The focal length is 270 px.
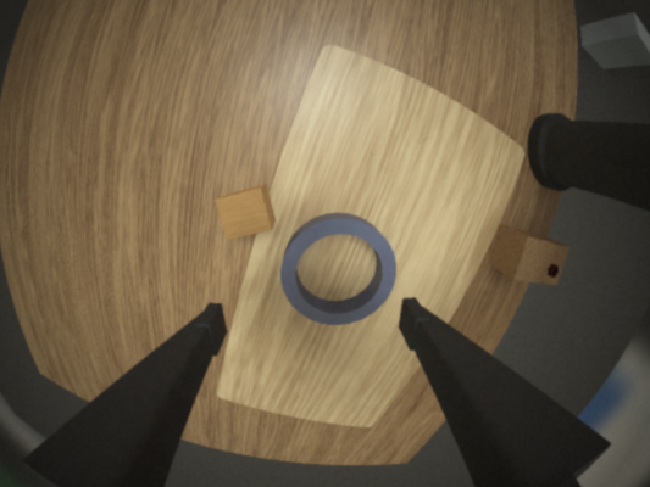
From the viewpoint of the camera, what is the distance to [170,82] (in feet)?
0.632

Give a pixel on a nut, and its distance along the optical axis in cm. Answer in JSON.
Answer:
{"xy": [553, 270], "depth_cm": 21.7}

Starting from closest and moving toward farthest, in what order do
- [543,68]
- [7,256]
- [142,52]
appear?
[142,52] < [543,68] < [7,256]

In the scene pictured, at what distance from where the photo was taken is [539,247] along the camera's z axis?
21.5cm

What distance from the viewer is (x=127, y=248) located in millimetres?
238

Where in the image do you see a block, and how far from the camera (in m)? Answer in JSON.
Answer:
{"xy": [246, 212], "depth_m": 0.205}

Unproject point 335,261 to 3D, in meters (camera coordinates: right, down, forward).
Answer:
(0.010, 0.017, 0.256)

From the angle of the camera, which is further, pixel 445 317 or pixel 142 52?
pixel 445 317

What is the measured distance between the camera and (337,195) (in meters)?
0.236

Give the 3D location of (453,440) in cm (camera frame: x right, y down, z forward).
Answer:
(115.4, 171.8, 179.0)

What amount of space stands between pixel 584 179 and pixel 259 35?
32.5 centimetres

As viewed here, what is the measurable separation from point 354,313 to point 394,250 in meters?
0.071

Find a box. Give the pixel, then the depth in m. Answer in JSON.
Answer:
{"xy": [527, 255], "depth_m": 0.216}

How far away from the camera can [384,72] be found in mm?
204

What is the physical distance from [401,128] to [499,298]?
0.766ft

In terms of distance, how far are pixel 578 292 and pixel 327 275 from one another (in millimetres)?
2221

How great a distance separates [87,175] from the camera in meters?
0.209

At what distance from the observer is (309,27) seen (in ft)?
0.617

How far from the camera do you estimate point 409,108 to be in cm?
21.6

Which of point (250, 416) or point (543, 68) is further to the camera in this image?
point (250, 416)
